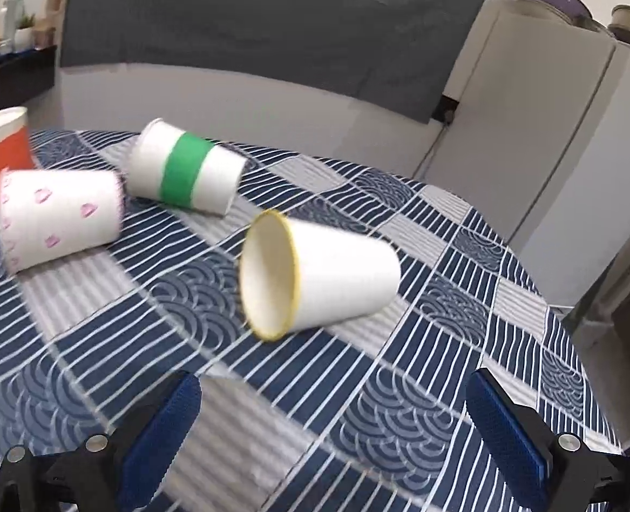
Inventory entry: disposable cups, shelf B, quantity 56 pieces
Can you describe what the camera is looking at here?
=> Several cups sit on a table covered with a navy and white patchwork-style cloth, most of them lying on their sides. The tips of a gripper show at the bottom of the view. Behind the table are pale surfaces and a hanging dark grey cloth.
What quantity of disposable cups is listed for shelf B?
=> 56 pieces
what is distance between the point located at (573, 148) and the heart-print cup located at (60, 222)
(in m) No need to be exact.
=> ~0.81 metres
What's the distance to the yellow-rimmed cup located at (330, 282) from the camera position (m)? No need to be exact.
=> ~0.18 metres
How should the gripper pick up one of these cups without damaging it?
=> Grip its sides gently so it isn't crushed.
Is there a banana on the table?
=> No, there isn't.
